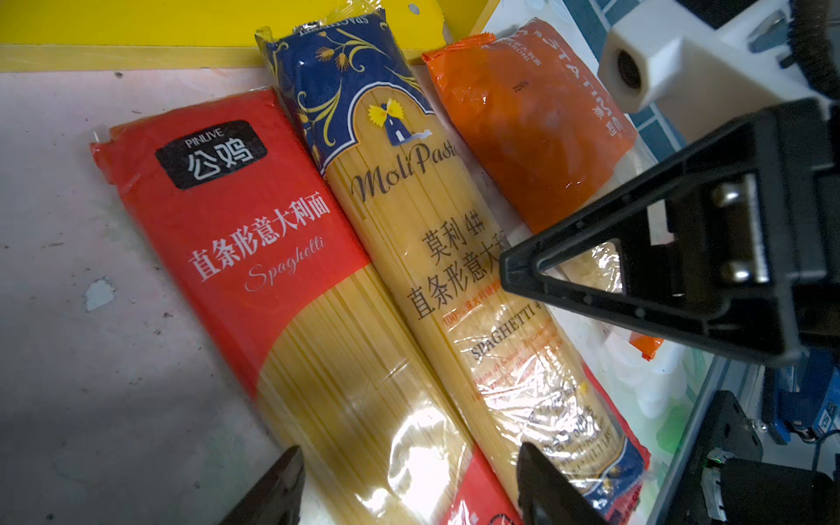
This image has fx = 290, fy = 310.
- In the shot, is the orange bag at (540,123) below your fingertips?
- No.
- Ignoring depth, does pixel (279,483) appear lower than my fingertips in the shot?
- Yes.
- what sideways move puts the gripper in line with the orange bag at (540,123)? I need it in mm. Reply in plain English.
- From here, 100 millimeters to the right.
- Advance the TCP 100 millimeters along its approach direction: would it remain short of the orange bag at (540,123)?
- Yes
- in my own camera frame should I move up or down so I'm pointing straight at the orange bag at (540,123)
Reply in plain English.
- The gripper should go up.
